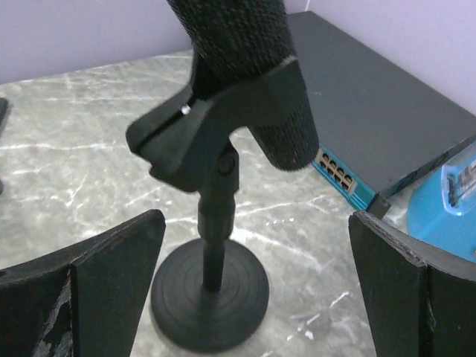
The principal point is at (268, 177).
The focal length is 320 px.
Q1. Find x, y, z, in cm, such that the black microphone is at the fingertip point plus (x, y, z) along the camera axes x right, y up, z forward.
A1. -0.6, 7.7, -2.2

